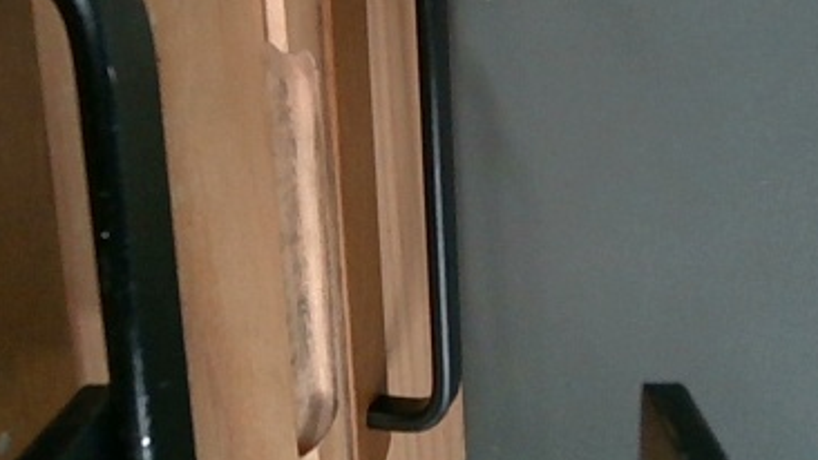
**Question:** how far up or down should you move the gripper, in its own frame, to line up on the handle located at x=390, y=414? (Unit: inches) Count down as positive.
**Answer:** +2.8

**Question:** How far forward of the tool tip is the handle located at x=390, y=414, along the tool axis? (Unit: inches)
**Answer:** 5.2

